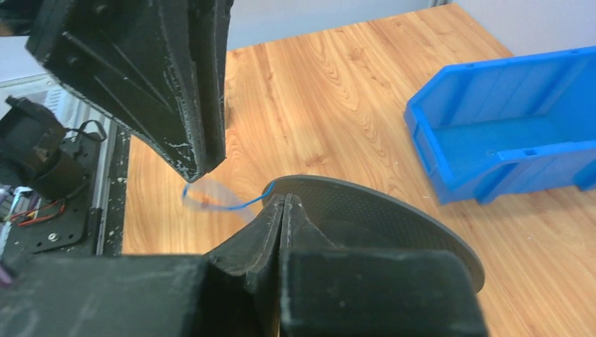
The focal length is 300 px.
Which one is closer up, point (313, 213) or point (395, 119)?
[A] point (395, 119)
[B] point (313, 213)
B
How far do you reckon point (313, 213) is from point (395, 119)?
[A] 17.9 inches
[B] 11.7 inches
B
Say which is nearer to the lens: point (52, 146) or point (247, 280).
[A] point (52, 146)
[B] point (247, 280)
B
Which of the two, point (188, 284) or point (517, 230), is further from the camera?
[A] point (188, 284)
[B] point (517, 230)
B
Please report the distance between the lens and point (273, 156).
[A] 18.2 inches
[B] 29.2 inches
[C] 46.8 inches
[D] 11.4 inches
A
